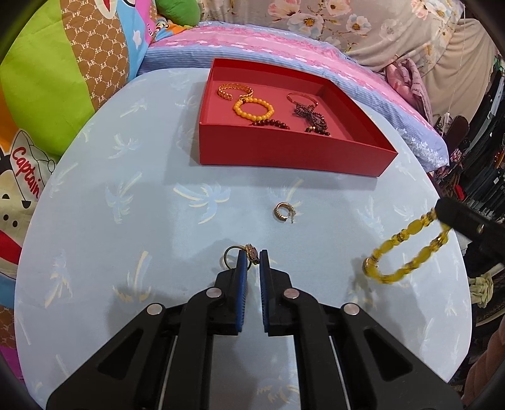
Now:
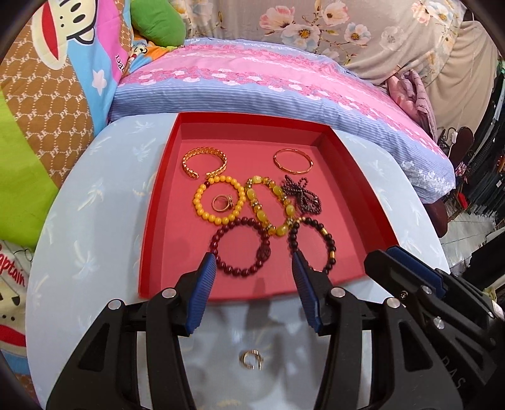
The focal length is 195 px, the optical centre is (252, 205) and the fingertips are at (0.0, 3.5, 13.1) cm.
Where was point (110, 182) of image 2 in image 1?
[151, 101]
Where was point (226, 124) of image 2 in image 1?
[251, 70]
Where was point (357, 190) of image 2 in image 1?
[354, 118]
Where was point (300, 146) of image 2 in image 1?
[307, 94]
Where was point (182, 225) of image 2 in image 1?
[225, 119]
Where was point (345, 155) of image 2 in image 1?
[344, 98]
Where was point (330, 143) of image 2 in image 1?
[331, 91]
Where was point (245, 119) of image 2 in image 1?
[266, 68]
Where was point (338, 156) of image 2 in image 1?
[338, 100]
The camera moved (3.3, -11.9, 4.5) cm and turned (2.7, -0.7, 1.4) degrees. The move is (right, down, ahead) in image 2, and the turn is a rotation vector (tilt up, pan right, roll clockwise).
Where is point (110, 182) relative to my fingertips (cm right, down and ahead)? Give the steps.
Same point in image 1: (151, 101)
Lens distortion: too large to triangulate
Depth by eye ≈ 21.0 cm
Right of the camera ≈ -19.2 cm
Down from the camera ≈ -3.1 cm
From the fingertips = (right, down, depth) − fingertips = (-19.2, -3.1, 21.0) − (0.0, 3.5, 13.1) = (-19.2, -6.6, 7.9) cm
Between the fingers? no
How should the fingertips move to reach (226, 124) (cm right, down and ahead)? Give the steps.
Same point in image 1: (251, 70)
Lens distortion: too large to triangulate
Depth by eye ≈ 26.7 cm
Right of the camera ≈ -3.8 cm
Down from the camera ≈ -11.9 cm
From the fingertips = (right, down, depth) − fingertips = (-3.8, -11.9, 26.7) − (0.0, 3.5, 13.1) = (-3.8, -15.4, 13.6) cm
Between the fingers? no
